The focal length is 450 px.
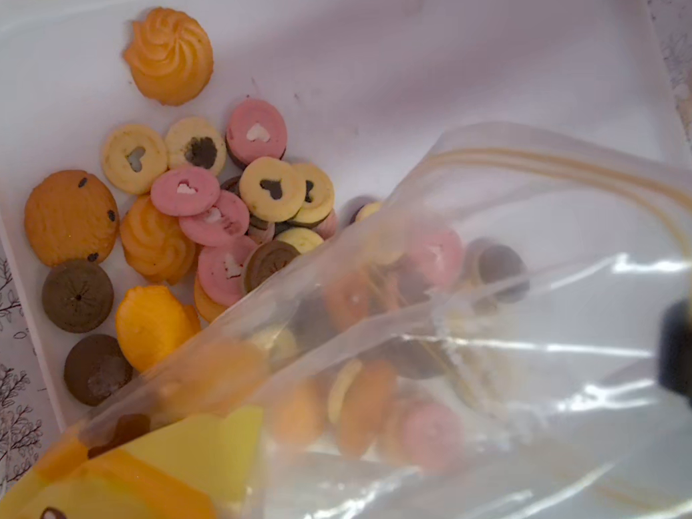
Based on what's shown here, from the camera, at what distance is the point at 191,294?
198mm

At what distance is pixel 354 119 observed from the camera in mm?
247

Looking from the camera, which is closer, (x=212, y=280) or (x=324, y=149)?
(x=212, y=280)

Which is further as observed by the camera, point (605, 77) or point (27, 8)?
point (605, 77)

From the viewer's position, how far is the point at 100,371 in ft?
0.57

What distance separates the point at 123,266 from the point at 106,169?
0.04m

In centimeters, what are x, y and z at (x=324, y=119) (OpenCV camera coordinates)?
(-1.3, -6.7, 24.0)

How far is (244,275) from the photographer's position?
0.20 metres

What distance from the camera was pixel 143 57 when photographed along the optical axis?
0.19 m

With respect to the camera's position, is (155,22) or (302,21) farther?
(302,21)

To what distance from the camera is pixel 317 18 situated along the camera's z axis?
0.24 metres

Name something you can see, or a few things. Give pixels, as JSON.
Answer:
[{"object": "ziploc bag", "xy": [455, 421]}]

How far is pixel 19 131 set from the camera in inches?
6.70

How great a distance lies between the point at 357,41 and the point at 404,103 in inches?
1.56

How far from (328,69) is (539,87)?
0.423 ft

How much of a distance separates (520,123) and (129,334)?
240 mm

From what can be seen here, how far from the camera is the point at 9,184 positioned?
0.546 feet

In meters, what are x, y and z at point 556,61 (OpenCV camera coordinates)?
(0.113, -0.106, 0.311)
